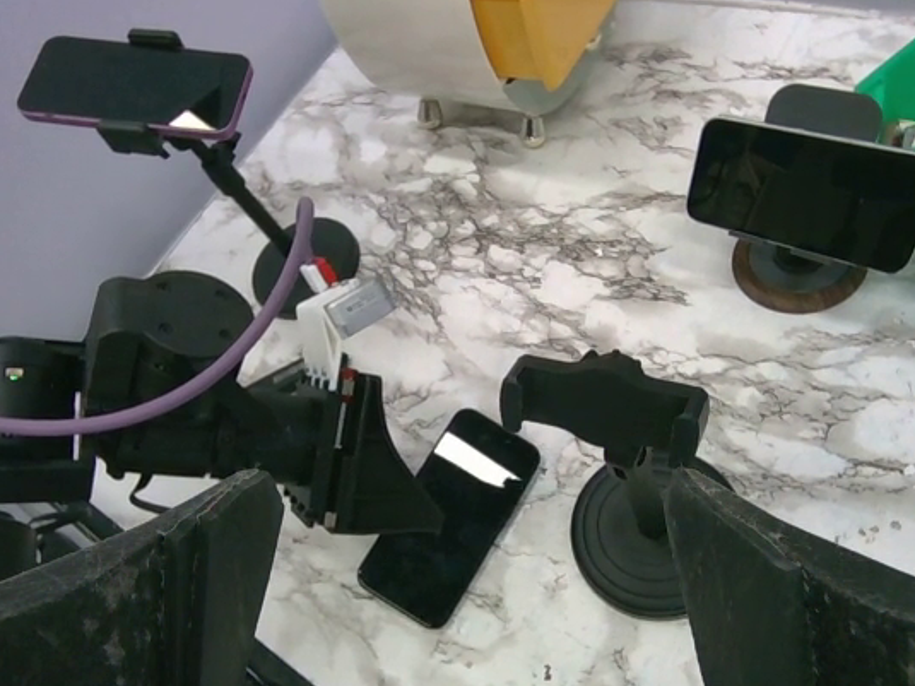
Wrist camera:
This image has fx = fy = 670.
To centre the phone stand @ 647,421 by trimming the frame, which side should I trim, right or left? left
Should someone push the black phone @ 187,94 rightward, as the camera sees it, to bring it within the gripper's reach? yes
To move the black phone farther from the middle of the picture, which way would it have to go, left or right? left
